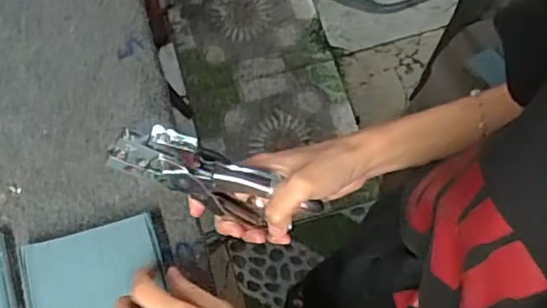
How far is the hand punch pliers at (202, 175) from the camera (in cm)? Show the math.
Opposite edges: (117, 138), (266, 206)
Actual size parallel to the image plane ≈ 12.2 cm
Size in pixels = √((266 - 117)² + (206 - 138)²) = 164 px
Focal length ≈ 580 px
Distance from the camera = focal length · actual size / size in pixels = 580 · 12.2 / 164 = 43.1 cm
